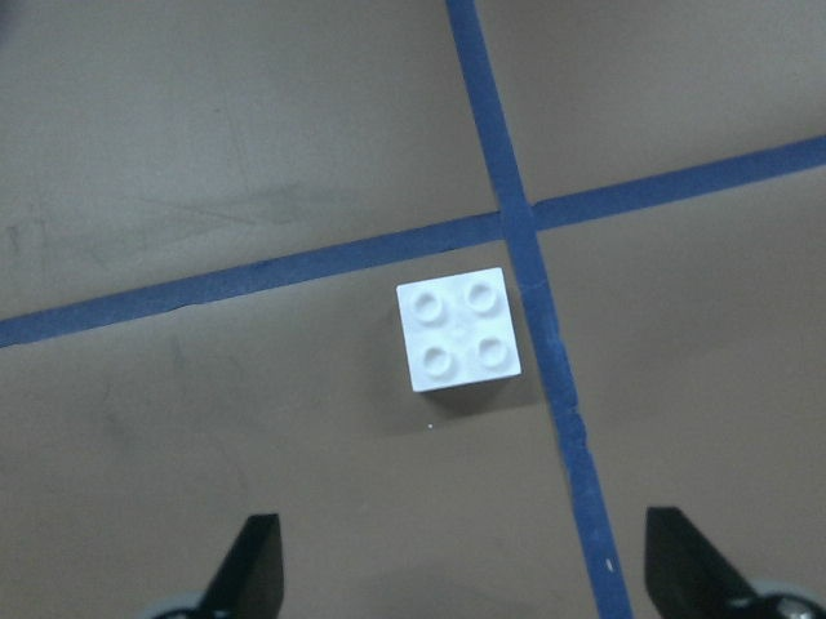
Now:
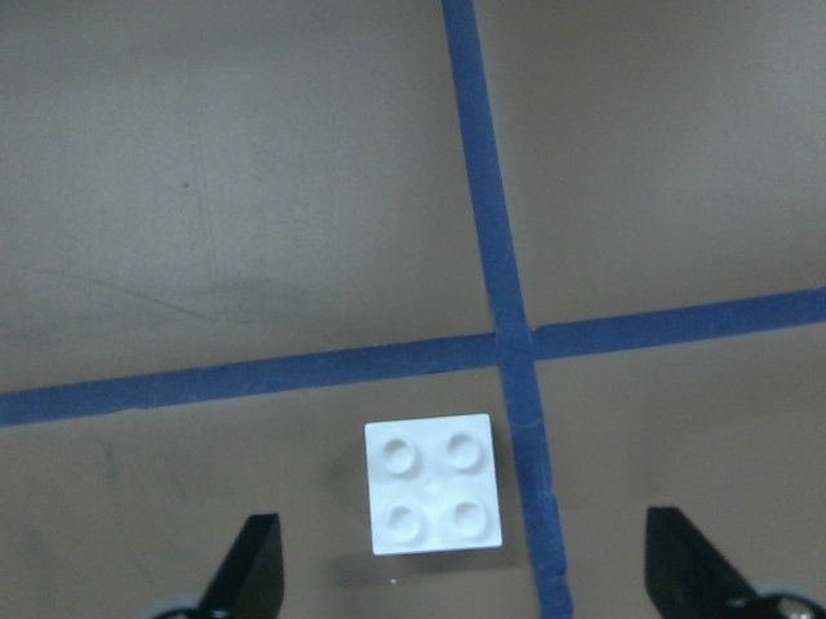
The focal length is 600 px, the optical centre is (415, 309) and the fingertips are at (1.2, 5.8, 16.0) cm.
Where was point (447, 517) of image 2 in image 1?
[473, 353]
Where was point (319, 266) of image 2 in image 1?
[341, 169]
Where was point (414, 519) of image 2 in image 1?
[445, 357]
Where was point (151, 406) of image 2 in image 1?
[206, 301]
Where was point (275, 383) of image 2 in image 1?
[312, 271]
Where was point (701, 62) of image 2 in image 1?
out of view
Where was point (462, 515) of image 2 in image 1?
[486, 350]
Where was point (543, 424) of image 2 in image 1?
[548, 283]
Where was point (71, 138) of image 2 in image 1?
[111, 79]
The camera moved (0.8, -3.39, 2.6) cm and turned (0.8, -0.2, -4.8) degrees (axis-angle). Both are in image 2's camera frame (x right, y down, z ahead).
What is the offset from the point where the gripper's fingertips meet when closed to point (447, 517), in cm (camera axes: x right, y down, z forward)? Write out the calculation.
Same point in image 1: (473, 353)
Lens distortion: small
With the camera's turn undone = (473, 353) rotated by (-0.8, 0.2, 4.8) degrees = (471, 366)
Shift in y = 366 - 517 = -151 px
Pixels from centre = 366 - 309 = 57 px
Depth = (focal length × move down - pixels from centre × move ahead) / shift = (600 × (-3.39) - 57 × 2.6) / (-151) = (-2034 - 148.2) / (-151) = -2182.2 / (-151) = 14.5 cm
Right of the camera = (x - centre x) × depth / focal length = (447 - 415) × 14.5 / 600 = 0.8 cm
Down from the camera = (y - centre y) × depth / focal length = (517 - 309) × 14.5 / 600 = 5.0 cm
From the fingertips = (right, down, depth) - fingertips = (0.8, 5.0, 14.5) - (1.2, 5.8, 16.0) = (-0.4, -0.8, -1.5) cm
Would closing now pinch that exact spot? yes
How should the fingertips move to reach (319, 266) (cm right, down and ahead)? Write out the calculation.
Same point in image 1: (341, 169)
Lens distortion: small
With the camera's turn undone = (341, 169) rotated by (-0.8, 0.2, 4.8) degrees = (355, 172)
Shift in y = 172 - 266 = -94 px
Pixels from centre = 172 - 309 = -137 px
Depth = (focal length × move down - pixels from centre × move ahead) / shift = (600 × (-3.39) - (-137) × 2.6) / (-94) = (-2034 - (-356.2)) / (-94) = -1677.8 / (-94) = 17.8 cm
Right of the camera = (x - centre x) × depth / focal length = (319 - 415) × 17.8 / 600 = -2.8 cm
Down from the camera = (y - centre y) × depth / focal length = (266 - 309) × 17.8 / 600 = -1.3 cm
From the fingertips = (right, down, depth) - fingertips = (-2.8, -1.3, 17.8) - (1.2, 5.8, 16.0) = (-4.0, -7.1, 1.8) cm
Would closing now pinch that exact spot? no
